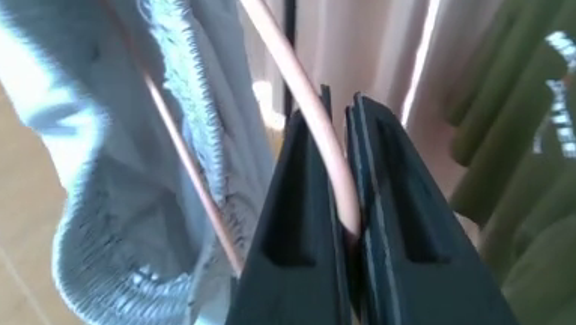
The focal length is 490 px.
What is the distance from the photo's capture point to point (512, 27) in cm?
64.1

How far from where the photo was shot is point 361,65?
1058mm

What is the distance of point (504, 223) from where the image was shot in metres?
0.61

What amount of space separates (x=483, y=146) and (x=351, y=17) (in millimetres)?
404

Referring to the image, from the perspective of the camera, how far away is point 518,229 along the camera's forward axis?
52.1cm

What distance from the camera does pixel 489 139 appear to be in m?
0.69

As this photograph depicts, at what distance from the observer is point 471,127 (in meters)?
0.78

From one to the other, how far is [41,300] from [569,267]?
1.29m

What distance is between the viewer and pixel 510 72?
639mm

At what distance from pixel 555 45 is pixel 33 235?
4.631ft

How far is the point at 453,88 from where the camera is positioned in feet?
2.87

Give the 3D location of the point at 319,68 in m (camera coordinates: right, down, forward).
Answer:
(0.076, -0.220, 1.142)

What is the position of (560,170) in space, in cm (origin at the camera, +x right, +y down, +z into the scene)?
(27.0, 0.8, 47.7)

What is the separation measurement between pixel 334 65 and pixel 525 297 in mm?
736

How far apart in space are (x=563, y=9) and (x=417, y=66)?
40.3 centimetres

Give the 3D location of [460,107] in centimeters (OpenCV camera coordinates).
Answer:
(29.9, -9.4, 83.2)

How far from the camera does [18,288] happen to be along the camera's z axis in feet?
4.42
